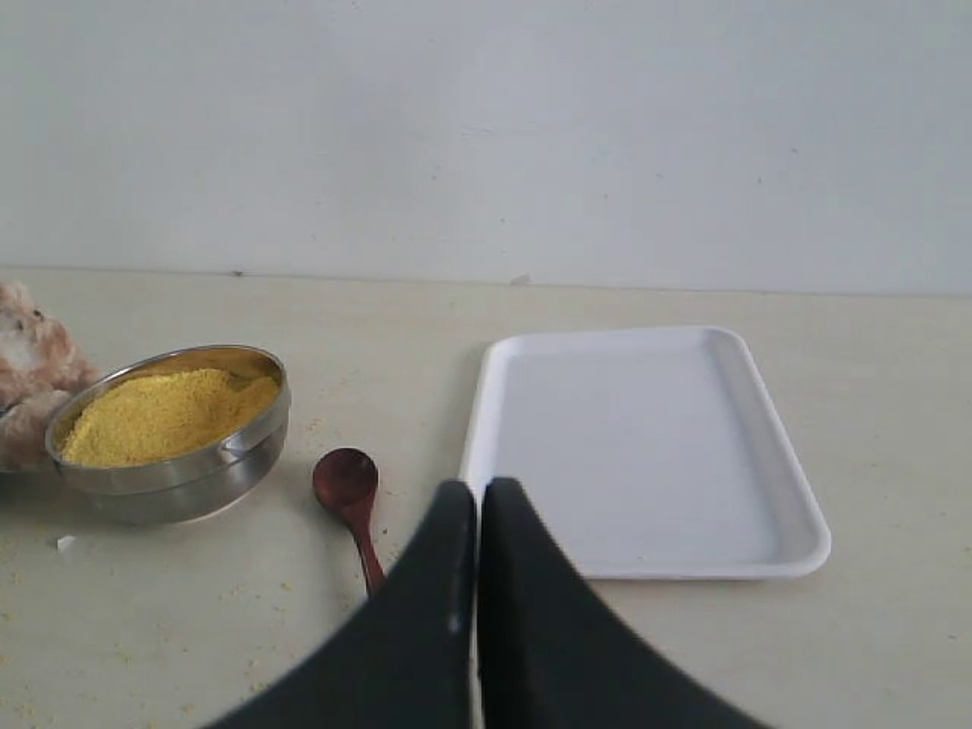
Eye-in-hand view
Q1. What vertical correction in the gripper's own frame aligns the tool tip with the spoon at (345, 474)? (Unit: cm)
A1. It's 17.3 centimeters down.

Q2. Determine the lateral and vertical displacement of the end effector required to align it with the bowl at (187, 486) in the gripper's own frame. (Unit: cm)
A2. Shift 16.0 centimeters to the left and 15.4 centimeters down.

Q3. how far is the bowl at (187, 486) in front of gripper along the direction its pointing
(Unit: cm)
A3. Something like 26.2 centimeters.

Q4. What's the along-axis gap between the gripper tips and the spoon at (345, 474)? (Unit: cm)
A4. Still 30.4 centimeters.

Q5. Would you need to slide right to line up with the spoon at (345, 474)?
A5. No

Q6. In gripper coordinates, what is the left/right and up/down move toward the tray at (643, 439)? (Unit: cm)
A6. The alignment correction needed for the tray at (643, 439) in the gripper's own frame is 10.8 centimeters to the right and 16.2 centimeters down.

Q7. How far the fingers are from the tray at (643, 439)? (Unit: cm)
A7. It's 38.0 centimeters.

